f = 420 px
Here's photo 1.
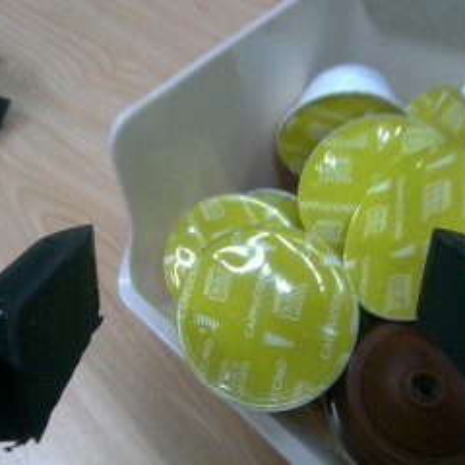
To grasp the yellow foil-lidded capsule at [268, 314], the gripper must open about 5.3 centimeters.
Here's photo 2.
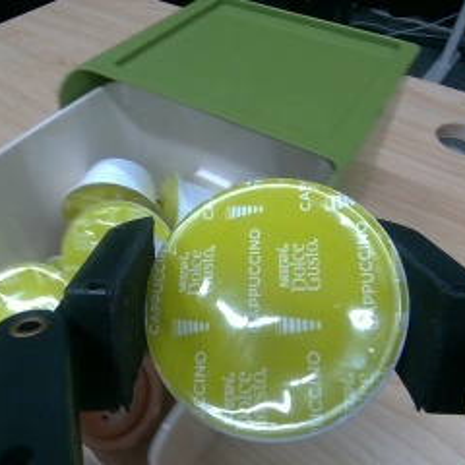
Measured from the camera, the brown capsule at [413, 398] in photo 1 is 10.2 centimeters away.
